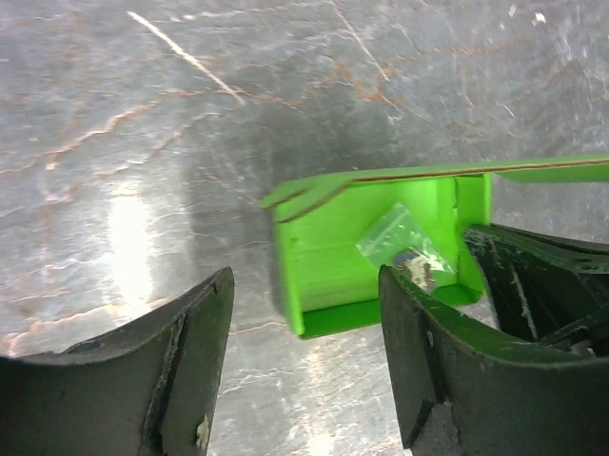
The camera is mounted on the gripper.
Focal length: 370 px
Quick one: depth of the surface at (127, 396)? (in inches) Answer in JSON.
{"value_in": 2.5}
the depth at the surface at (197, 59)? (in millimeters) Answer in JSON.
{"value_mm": 196}
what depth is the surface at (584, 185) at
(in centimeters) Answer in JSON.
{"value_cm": 27.7}
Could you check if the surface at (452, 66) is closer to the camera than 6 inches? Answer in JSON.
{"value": false}
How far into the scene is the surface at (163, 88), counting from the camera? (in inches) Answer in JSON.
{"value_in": 7.6}
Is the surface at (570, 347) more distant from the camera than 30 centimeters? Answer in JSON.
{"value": false}
